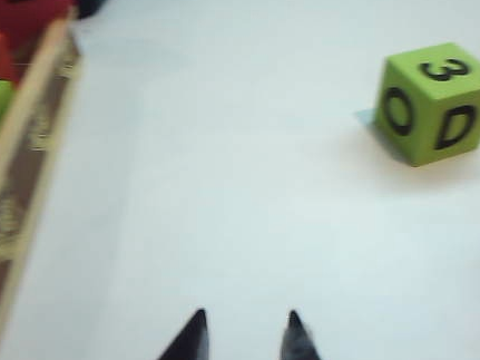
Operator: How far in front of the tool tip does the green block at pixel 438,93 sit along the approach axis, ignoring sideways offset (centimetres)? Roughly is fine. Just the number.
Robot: 18
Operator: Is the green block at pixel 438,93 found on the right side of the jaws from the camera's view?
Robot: yes
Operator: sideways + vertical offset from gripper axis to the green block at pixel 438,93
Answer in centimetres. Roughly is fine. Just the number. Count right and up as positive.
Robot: (8, -4)
